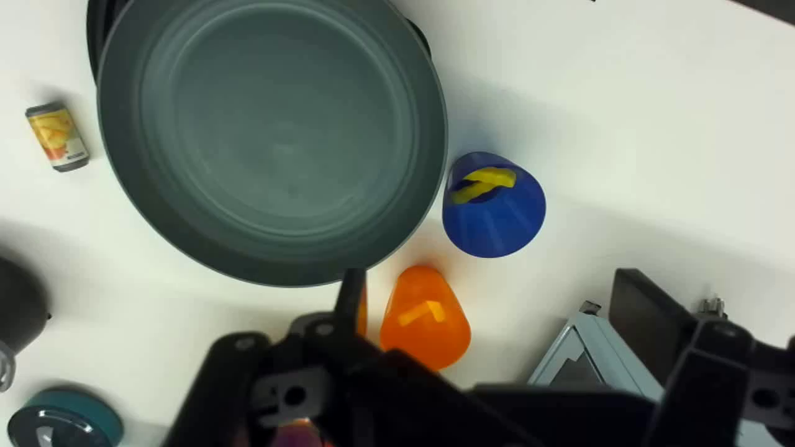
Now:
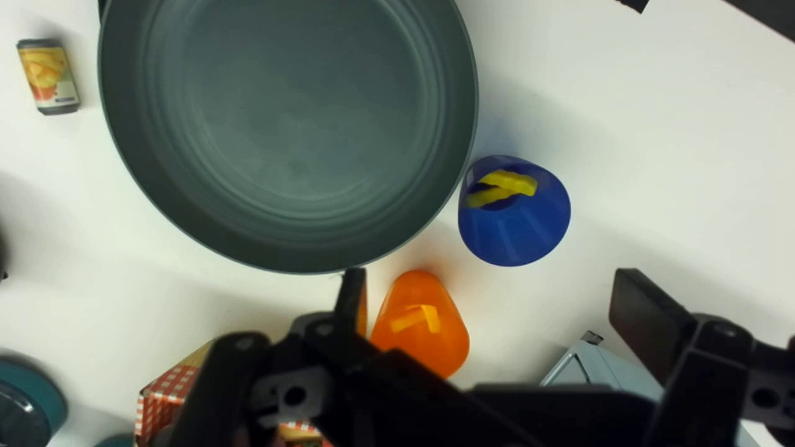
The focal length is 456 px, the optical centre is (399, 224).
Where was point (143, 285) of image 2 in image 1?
[171, 309]
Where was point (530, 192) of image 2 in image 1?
[510, 184]
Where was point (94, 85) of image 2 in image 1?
[97, 138]
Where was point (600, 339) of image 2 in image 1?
[598, 307]
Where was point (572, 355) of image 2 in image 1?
[571, 327]
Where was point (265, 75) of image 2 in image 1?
[250, 109]
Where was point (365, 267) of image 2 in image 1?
[365, 270]
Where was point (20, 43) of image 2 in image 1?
[28, 112]
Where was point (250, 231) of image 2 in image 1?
[257, 252]
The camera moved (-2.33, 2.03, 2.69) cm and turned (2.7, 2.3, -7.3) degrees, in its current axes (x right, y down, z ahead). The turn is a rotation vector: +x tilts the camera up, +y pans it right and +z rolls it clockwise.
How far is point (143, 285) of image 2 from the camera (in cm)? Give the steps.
Match in image 1: (171, 309)
Lens distortion: small
Without the rotation = (171, 309) rotated by (-2.7, -2.3, 7.3) degrees = (135, 302)
Shift in y = 302 - 285 = 17 px
Pixels from centre = 302 - 224 = 78 px
Depth = (focal length * move down - pixels from centre * move ahead) / shift = (456 * 2.03 - 78 * 2.69) / 17 = (925.68 - 209.82) / 17 = 715.86 / 17 = 42.1 cm
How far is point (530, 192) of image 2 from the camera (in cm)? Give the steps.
Match in image 1: (510, 184)
Lens distortion: small
Without the rotation = (510, 184) rotated by (-2.7, -2.3, 7.3) degrees = (493, 219)
Shift in x = 493 - 530 = -37 px
Pixels from centre = 493 - 399 = 94 px
Depth = (focal length * move right - pixels from centre * move ahead) / shift = (456 * (-2.33) - 94 * 2.69) / (-37) = (-1062.48 - 252.86) / (-37) = -1315.34 / (-37) = 35.5 cm
